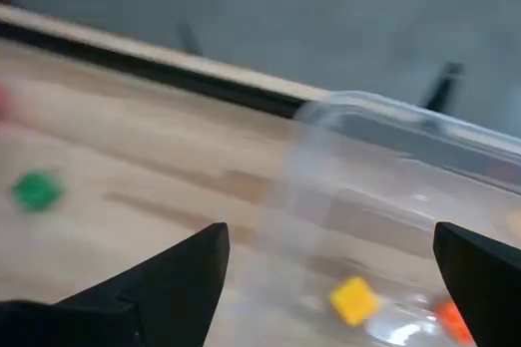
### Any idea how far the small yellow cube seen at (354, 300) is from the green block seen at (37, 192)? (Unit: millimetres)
343

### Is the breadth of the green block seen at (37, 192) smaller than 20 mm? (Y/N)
N

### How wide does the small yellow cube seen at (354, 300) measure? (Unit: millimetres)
34

